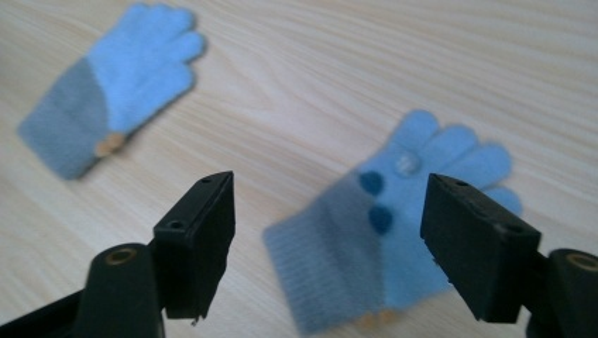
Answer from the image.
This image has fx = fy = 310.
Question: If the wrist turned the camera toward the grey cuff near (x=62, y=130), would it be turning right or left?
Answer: left

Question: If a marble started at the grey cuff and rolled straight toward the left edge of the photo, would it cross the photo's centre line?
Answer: no

